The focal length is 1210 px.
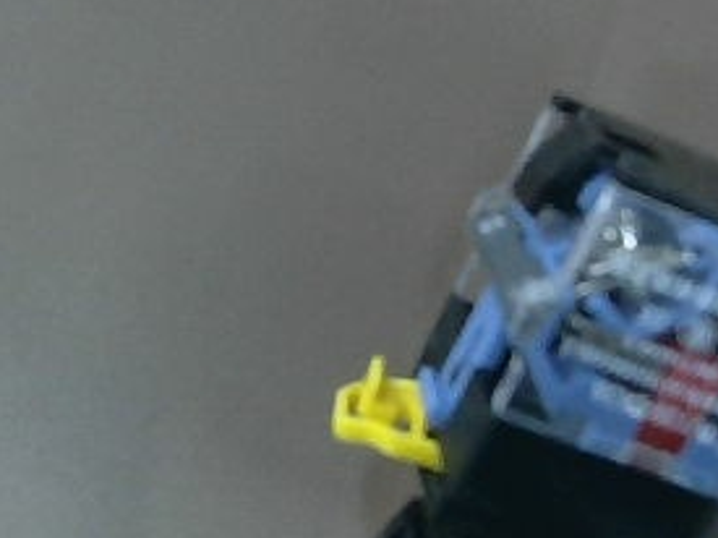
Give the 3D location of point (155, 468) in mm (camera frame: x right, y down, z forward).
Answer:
(-29, 29, 174)

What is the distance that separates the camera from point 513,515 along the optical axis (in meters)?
0.115

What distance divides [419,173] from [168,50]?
0.037 m

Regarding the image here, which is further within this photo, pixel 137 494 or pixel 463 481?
pixel 137 494

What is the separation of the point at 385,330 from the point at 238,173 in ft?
0.095

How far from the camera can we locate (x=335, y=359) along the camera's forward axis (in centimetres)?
16.6

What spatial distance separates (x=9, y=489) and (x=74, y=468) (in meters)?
0.011

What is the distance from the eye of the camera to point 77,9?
15.9 centimetres

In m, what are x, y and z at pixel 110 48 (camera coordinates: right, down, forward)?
(-0.033, -0.029, 0.160)

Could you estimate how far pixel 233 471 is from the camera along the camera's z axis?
17.2 centimetres

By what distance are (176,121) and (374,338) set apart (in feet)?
0.130

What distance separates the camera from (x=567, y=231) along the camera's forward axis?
0.364 ft

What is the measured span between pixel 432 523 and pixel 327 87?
0.062m

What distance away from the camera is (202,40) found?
15.8 cm

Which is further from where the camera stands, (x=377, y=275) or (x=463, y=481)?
(x=377, y=275)

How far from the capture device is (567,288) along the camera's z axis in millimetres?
107

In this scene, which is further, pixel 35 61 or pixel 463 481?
pixel 35 61

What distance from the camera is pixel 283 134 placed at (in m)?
0.160

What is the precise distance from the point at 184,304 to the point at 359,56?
0.042 meters

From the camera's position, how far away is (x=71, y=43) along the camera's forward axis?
0.161 meters

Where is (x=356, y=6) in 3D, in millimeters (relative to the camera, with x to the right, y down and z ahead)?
(0, -34, 154)
